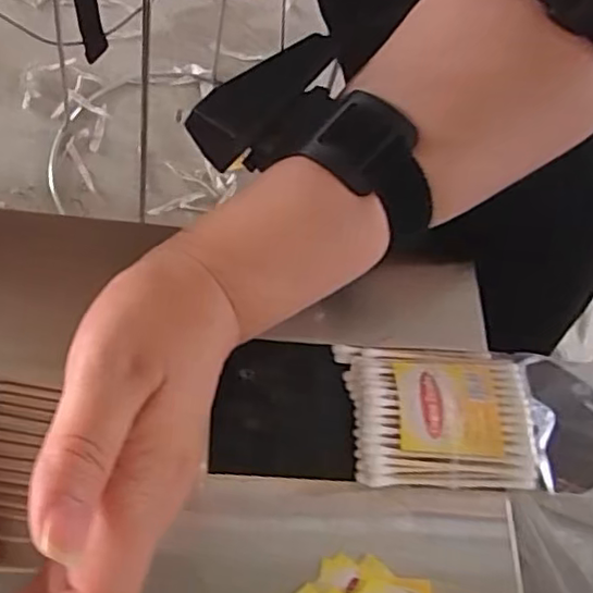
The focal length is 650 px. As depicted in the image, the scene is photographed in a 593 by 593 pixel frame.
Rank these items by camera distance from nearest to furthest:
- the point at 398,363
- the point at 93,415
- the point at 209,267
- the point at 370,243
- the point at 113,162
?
the point at 93,415
the point at 209,267
the point at 370,243
the point at 398,363
the point at 113,162

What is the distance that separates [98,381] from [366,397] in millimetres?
132

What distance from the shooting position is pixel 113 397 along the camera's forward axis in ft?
0.612

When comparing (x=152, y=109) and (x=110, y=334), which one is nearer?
(x=110, y=334)

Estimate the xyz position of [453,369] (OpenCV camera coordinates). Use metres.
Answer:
(0.065, 0.031, 0.301)

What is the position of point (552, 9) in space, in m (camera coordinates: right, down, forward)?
(0.094, -0.110, 0.267)

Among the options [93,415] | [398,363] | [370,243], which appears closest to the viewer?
[93,415]

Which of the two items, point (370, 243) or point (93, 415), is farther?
point (370, 243)

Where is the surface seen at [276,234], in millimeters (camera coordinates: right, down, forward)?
(-9, -23, 241)

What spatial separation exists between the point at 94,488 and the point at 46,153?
2.514 ft

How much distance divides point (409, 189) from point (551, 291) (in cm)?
15.1

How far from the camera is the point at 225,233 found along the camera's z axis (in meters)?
0.237

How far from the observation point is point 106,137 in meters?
0.876

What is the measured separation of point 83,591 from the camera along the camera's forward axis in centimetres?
17.7

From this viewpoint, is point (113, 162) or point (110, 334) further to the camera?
point (113, 162)

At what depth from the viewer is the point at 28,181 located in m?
0.822

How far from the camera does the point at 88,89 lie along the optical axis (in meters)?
0.897

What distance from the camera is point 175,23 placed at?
0.971 m

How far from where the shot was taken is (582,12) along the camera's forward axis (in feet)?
0.871

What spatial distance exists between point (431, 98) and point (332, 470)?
0.508 ft

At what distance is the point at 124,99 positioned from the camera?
896 mm
